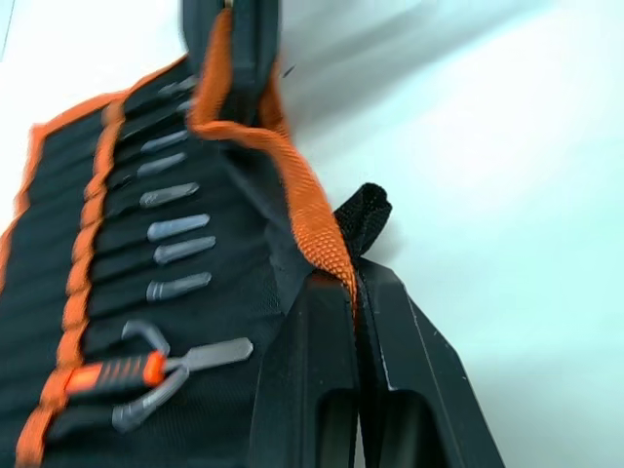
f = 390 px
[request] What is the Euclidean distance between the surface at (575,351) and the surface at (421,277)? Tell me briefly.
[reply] I get 43 millimeters.
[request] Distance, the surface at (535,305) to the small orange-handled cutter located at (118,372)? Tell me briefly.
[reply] I get 132 millimeters.
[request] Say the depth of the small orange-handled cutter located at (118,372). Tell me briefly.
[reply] The small orange-handled cutter located at (118,372) sits about 129 millimeters away.
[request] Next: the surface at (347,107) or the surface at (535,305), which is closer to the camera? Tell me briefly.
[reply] The surface at (535,305), it seems.
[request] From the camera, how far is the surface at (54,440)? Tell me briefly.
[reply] I'd estimate 126 millimeters.
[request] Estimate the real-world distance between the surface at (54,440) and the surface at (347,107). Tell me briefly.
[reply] Looks like 162 millimeters.
